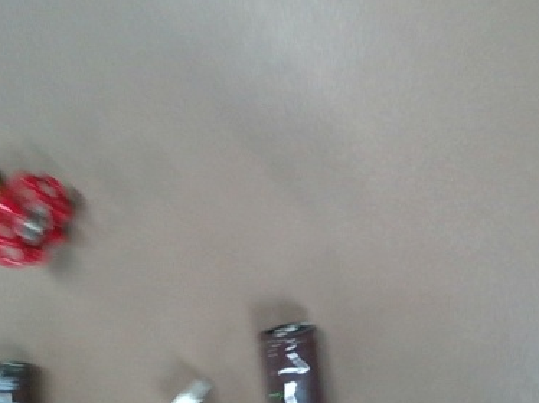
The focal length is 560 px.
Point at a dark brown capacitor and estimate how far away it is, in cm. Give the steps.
Pixel: (288, 346)
Edge pixels: (268, 391), (322, 385)
Size in pixels = sqrt((322 - 268)^2 + (391 - 385)^2) = 54 px
True size: about 2.8 cm
Depth = focal length * true size / size in pixels = 560 * 2.8 / 54 = 29.0 cm
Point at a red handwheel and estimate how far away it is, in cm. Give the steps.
Pixel: (33, 206)
Edge pixels: (11, 266), (41, 176)
Size in pixels = sqrt((41 - 11)^2 + (266 - 176)^2) = 95 px
True size: about 4.9 cm
Depth = focal length * true size / size in pixels = 560 * 4.9 / 95 = 28.9 cm
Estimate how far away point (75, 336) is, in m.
0.323
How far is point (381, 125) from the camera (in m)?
0.286
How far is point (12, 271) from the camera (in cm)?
32.4
